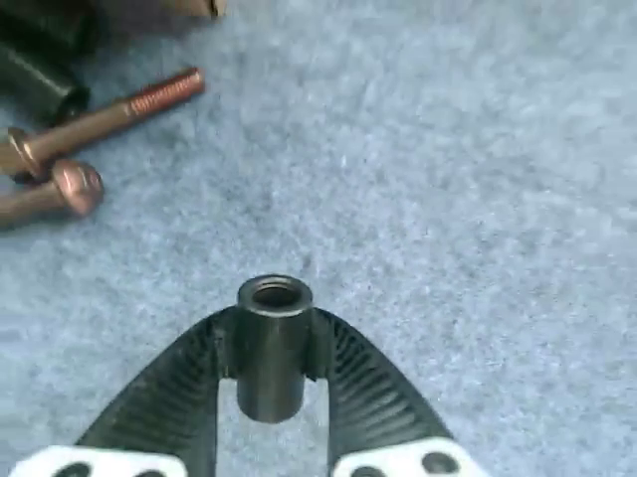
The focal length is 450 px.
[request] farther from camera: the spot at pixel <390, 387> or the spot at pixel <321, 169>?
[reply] spot at pixel <321, 169>
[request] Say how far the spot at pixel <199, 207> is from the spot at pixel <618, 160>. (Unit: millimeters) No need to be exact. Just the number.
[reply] 174
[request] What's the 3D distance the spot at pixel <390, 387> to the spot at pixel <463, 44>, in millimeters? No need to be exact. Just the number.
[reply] 144
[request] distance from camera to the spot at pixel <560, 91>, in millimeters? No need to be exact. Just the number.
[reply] 186
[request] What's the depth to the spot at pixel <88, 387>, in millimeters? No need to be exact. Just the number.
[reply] 171
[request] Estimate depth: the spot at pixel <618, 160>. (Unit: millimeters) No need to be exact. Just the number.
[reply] 190
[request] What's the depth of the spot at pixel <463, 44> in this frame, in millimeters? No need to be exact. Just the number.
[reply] 180
